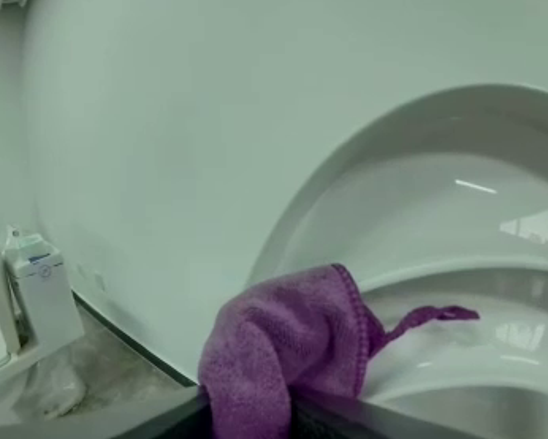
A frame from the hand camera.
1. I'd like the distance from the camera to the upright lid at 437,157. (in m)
0.142 m
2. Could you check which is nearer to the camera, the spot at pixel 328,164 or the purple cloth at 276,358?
The purple cloth at 276,358
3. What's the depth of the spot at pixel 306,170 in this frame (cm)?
48.6 cm
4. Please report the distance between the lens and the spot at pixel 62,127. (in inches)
39.1 in
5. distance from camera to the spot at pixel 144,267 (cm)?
81.7 cm
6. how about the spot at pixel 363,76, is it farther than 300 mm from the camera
Yes
